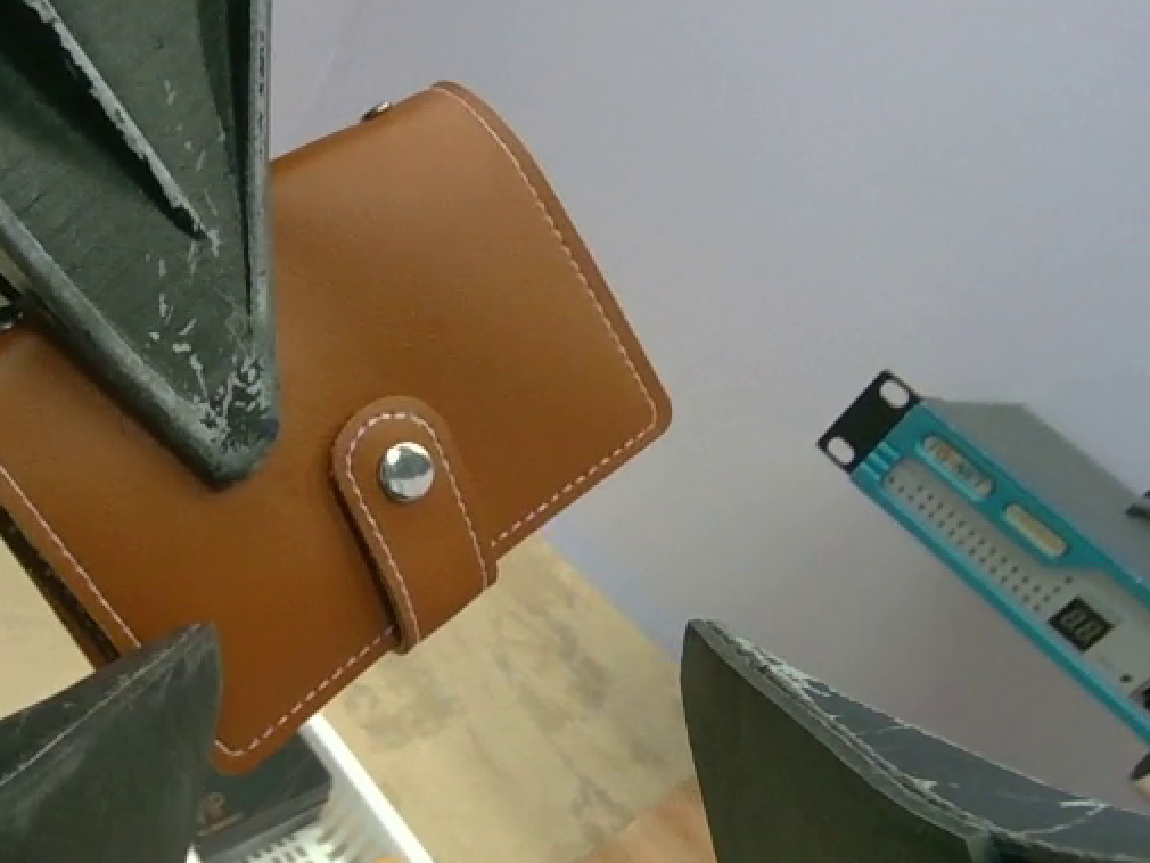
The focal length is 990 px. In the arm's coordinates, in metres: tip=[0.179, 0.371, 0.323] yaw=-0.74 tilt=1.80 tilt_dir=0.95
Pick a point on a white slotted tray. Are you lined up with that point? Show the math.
White slotted tray: at (335, 839)
Going straight down, the gripper lands: below the image
Offset right in the image ≈ 0.094 m
Offset up in the image ≈ 0.204 m
Image right, in the arm's axes = (cos(yaw), sin(yaw)) = (cos(-0.74), sin(-0.74)) = (0.738, -0.674)
Image up, in the arm's axes = (-sin(yaw), cos(yaw)) = (0.674, 0.738)
Move = offset right × image right + offset up × image up = 0.094 × (0.738, -0.674) + 0.204 × (0.674, 0.738) = (0.207, 0.087) m
New position = tip + move = (0.179, 0.371) + (0.207, 0.087) = (0.386, 0.458) m
Length of the move = √(0.207² + 0.087²) = 0.225 m
Lined up (within 0.02 m)? 0.225 ≥ 0.02, so no
